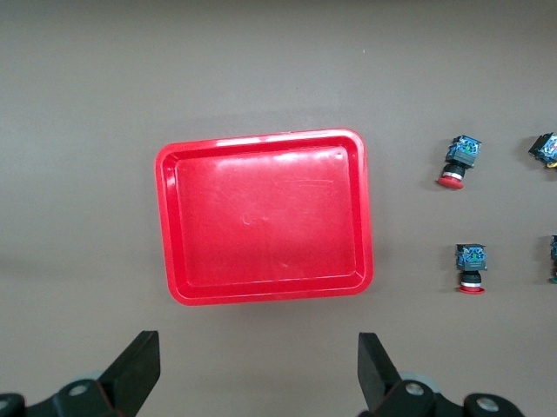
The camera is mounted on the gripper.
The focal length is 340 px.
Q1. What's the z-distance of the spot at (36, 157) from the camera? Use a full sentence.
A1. In camera coordinates, the spot at (36, 157) has a depth of 56.5cm.

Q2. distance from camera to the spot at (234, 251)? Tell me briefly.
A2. The spot at (234, 251) is at a depth of 56.3cm.

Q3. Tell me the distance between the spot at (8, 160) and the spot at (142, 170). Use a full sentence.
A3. The real-world distance between the spot at (8, 160) and the spot at (142, 170) is approximately 23.2cm.

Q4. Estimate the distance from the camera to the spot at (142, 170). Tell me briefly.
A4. From the lens, the spot at (142, 170) is about 56.0cm away.

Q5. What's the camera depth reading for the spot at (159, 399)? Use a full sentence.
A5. In this image, the depth of the spot at (159, 399) is roughly 59.3cm.

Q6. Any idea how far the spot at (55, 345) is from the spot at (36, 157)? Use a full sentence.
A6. The actual distance between the spot at (55, 345) and the spot at (36, 157) is close to 33.0cm.

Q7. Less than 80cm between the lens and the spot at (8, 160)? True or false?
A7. True

